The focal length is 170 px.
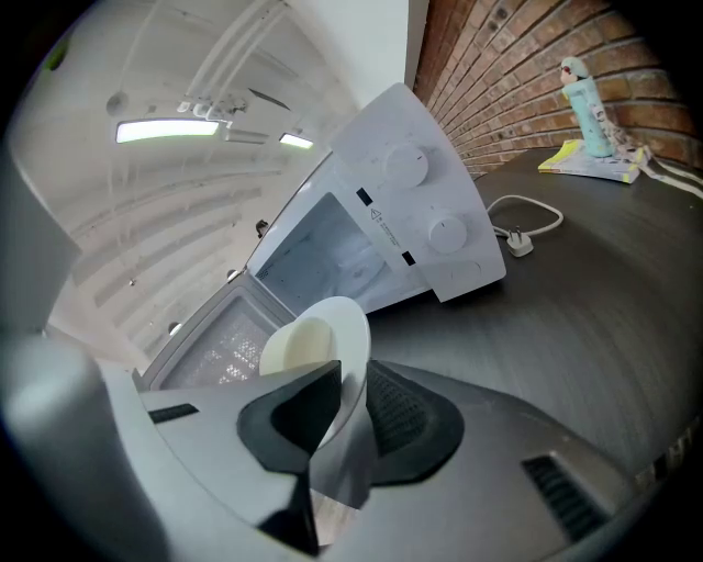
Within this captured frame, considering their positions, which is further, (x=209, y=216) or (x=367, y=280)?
(x=209, y=216)

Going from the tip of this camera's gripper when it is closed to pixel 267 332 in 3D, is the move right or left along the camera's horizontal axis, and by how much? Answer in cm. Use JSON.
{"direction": "left", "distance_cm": 19.4}

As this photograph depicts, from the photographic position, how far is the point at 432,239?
15.4cm

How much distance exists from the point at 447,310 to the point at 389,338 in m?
0.101

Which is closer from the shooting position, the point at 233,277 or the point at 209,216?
the point at 233,277

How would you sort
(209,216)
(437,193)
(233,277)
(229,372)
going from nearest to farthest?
(437,193) < (229,372) < (233,277) < (209,216)

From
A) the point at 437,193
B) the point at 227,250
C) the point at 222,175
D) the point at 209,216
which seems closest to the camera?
the point at 437,193

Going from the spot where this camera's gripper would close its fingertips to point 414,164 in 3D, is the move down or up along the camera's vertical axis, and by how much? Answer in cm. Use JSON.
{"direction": "up", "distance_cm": 15.0}

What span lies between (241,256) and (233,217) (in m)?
1.209

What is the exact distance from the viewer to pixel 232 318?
0.997 ft

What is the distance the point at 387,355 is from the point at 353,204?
8.64 inches

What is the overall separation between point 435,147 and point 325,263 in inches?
19.57

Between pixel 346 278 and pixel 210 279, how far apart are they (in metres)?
5.616

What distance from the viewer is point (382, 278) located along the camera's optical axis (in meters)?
0.324

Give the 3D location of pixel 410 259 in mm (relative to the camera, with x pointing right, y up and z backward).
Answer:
(81, 27, -227)

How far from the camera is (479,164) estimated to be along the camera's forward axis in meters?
0.842

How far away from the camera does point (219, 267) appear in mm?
4308

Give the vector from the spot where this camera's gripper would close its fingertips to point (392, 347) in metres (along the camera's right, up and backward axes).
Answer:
(0.067, -0.052, -0.130)

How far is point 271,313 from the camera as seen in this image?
0.365m

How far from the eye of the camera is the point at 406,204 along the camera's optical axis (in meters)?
0.155

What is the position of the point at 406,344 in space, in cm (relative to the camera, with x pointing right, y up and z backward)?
(7.8, -9.5, -22.3)

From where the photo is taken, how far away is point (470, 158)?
906mm

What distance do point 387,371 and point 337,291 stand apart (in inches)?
14.67

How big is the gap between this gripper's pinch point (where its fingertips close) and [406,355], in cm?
14.1

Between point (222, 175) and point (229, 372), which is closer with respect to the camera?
point (229, 372)

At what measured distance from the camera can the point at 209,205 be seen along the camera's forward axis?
119.00 inches

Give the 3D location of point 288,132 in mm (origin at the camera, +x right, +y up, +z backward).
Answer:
(-1256, 2830, -2449)
